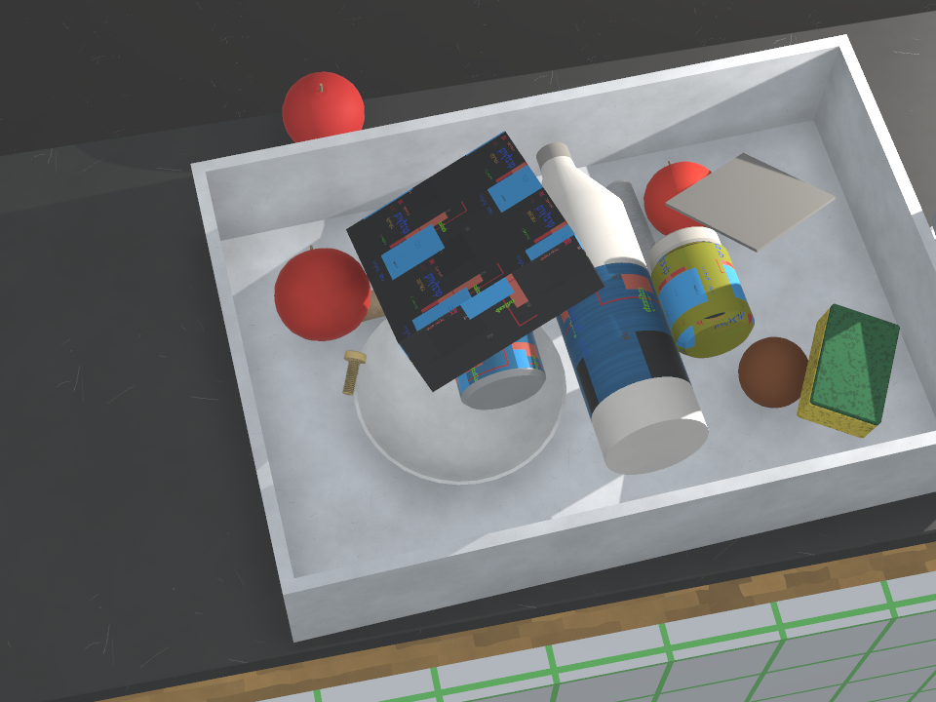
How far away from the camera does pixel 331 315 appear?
4.826 feet

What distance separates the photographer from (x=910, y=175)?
64.96 inches

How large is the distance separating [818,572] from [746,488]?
34.48 inches

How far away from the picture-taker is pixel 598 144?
5.299 ft

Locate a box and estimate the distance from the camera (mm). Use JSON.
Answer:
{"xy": [472, 261], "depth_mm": 1357}

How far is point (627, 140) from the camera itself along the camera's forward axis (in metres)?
1.622

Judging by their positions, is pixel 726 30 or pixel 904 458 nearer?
pixel 904 458

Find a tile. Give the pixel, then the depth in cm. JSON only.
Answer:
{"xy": [750, 202], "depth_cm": 152.4}

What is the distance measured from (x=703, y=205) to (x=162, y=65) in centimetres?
80.2

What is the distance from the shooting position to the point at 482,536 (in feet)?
4.425

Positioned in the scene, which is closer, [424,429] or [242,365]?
[242,365]

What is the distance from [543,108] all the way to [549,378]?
240 millimetres

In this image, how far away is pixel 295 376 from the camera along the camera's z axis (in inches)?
60.53

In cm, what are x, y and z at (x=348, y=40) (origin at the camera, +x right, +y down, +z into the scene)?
(-14.3, -37.2, 208.2)

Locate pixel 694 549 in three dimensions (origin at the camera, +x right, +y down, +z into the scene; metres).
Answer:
(0.192, 0.168, 1.475)

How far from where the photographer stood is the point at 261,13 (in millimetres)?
2004

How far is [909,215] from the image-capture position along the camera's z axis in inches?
58.84

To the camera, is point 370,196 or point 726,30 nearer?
point 370,196

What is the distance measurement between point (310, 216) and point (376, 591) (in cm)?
39.5
